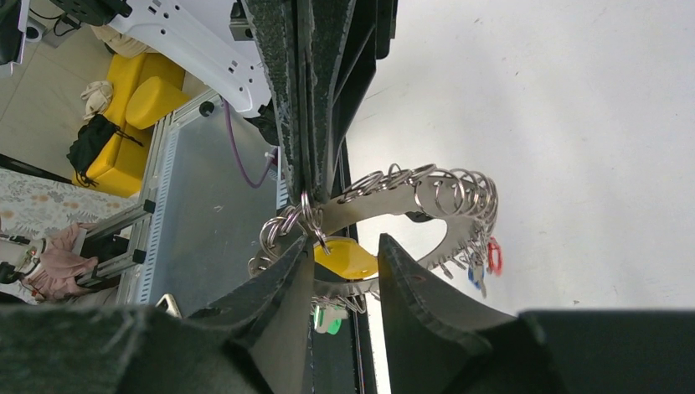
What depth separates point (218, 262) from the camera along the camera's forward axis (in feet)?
2.17

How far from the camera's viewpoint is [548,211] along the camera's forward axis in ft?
1.32

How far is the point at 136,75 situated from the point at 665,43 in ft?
9.29

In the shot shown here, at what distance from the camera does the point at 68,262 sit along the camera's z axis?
868 millimetres

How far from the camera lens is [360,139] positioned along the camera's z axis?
0.59m

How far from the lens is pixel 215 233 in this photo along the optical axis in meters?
0.70

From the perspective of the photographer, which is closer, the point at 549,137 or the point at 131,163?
the point at 549,137

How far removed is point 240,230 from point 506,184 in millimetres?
455

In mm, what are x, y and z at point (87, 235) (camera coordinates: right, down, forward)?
(-670, 98, 924)

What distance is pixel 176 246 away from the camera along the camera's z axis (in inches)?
29.42

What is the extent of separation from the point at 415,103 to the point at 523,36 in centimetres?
17.4

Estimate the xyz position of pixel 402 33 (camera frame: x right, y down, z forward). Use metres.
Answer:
(0.097, -0.291, 0.641)

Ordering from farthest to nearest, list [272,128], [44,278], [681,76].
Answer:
[44,278] > [272,128] > [681,76]

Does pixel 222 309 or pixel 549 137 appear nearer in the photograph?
pixel 222 309

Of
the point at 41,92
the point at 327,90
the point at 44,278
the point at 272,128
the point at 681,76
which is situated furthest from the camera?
the point at 41,92

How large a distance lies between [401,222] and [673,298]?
286 millimetres

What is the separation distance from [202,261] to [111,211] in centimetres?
207.6

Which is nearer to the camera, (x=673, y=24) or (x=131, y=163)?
(x=673, y=24)

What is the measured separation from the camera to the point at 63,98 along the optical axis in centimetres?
244.3

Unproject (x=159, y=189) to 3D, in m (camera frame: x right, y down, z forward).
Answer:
(-0.453, -0.019, 0.869)

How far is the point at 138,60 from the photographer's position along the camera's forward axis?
8.303 ft

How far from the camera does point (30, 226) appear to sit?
6.619ft

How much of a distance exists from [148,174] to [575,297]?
94.8cm
